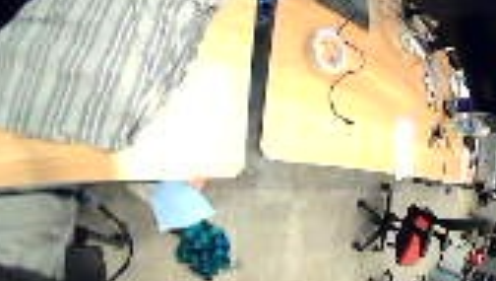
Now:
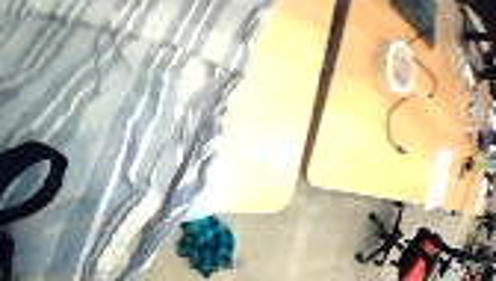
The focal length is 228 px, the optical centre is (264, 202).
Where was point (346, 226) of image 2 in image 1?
[337, 216]
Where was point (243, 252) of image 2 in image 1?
[240, 253]
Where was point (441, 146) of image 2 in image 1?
[398, 116]
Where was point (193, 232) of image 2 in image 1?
[188, 237]
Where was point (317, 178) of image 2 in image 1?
[274, 154]
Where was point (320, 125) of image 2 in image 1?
[264, 110]
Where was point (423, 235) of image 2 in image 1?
[414, 212]
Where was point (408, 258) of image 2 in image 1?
[403, 236]
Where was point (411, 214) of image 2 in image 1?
[402, 196]
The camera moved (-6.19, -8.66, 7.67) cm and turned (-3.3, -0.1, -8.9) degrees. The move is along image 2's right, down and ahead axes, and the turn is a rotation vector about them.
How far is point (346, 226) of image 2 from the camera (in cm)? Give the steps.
Same point in image 1: (337, 216)
Lens distortion: small
Without the rotation = (337, 216) rotated by (3.3, 0.1, 8.9) degrees = (335, 214)
Shift in y = 214 - 226 = -12 px
Pixels from centre = 214 - 202 = 12 px
Depth = (focal length * move down - pixels from centre * move ahead) / shift = (228 * (-8.66) - 12 * 7.67) / (-12) = (-1974.48 - 92.04) / (-12) = -2066.52 / (-12) = 172.2 cm
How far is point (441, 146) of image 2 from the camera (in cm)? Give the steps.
Same point in image 1: (398, 116)
Lens distortion: too large to triangulate
Depth: about 63.1 cm
